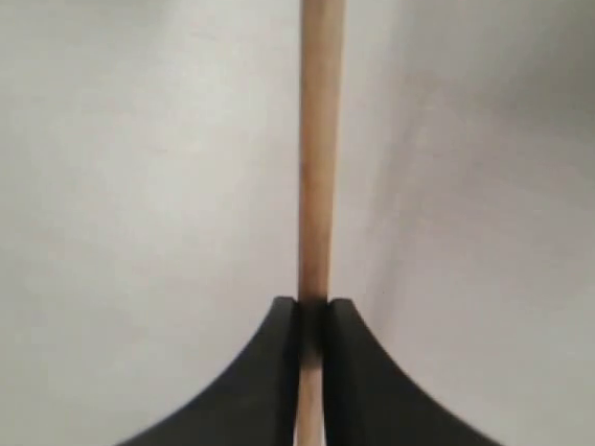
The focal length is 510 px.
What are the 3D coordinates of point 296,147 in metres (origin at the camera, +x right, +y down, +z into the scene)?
(0.000, -0.025, 0.168)

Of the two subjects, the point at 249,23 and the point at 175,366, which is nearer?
the point at 249,23

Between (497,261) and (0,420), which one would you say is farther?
(0,420)

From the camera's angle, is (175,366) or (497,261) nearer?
(497,261)

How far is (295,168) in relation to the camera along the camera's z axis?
0.171 metres

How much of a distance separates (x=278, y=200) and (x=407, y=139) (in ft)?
0.156

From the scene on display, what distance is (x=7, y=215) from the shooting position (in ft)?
0.640

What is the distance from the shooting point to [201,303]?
0.648 feet

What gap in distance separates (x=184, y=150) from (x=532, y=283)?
12.6cm

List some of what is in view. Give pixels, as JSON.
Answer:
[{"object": "wooden chopsticks", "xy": [320, 134]}]

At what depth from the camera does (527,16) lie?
0.471ft

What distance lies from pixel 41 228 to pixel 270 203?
0.089 m

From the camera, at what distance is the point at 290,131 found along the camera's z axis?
0.166 metres

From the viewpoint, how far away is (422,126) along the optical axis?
16.0 cm

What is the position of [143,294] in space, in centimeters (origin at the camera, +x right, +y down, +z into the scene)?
(-5.9, 2.7, 20.0)

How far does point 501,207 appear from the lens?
0.546 feet

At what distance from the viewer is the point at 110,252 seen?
195mm

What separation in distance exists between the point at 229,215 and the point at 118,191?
0.041m
